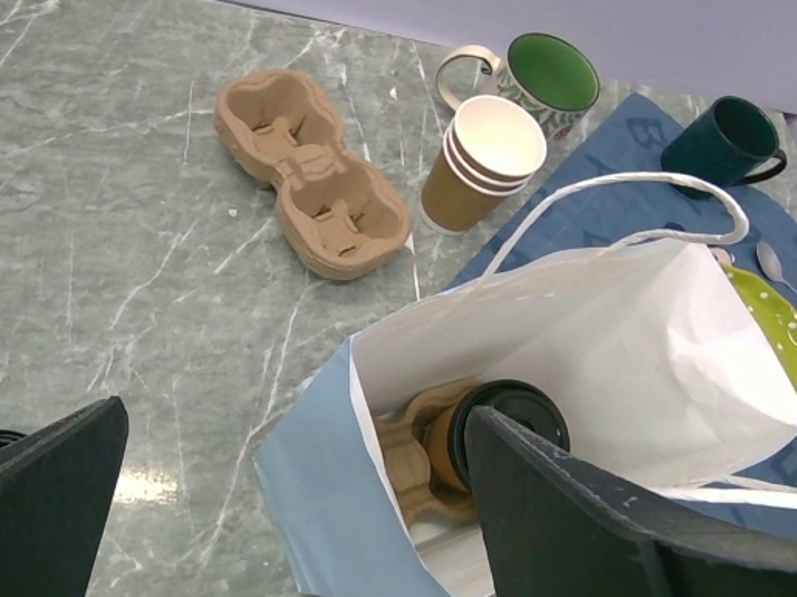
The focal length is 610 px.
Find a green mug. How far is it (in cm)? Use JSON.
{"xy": [731, 139], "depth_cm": 71.5}
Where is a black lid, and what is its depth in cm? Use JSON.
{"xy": [514, 399], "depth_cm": 41.4}
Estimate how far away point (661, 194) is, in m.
0.717
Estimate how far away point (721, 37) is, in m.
0.744
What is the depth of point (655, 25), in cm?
72.5
